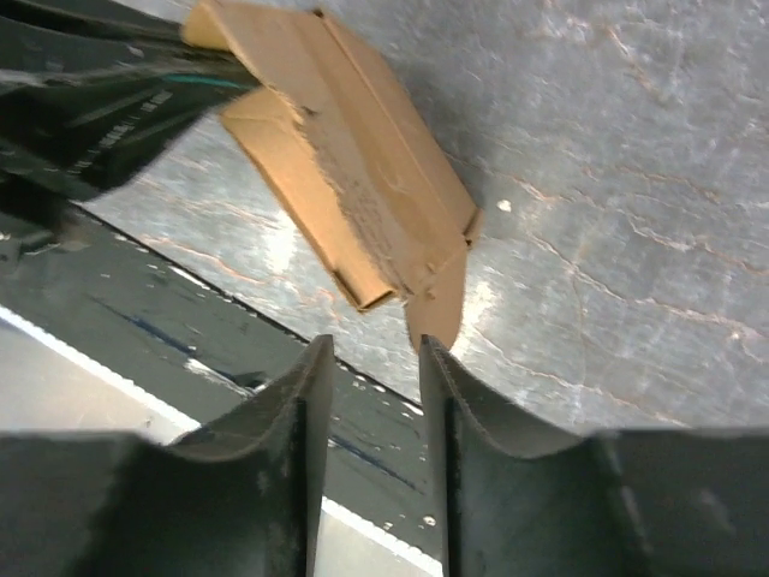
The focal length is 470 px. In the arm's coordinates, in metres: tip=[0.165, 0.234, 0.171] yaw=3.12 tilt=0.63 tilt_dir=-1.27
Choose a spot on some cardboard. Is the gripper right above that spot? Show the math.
Cardboard: pixel (338, 138)
Going straight down, the gripper lands at: (432, 247)
Error right in the picture ~ -0.016 m
Error up in the picture ~ 0.063 m
Picture right, in the arm's axes = (cos(yaw), sin(yaw)) = (cos(3.12), sin(3.12)) = (-1.000, 0.022)
Picture up, in the arm's axes = (-sin(yaw), cos(yaw)) = (-0.022, -1.000)
Move = error right * picture right + error up * picture up = -0.016 * (-1.000, 0.022) + 0.063 * (-0.022, -1.000) = (0.015, -0.063) m
Target = tip + move = (0.165, 0.234) + (0.015, -0.063) = (0.180, 0.171) m
Length of the move = sqrt(0.015**2 + (-0.063)**2) = 0.065 m
Lined up (within 0.02 m)? 0.065 >= 0.02, so no
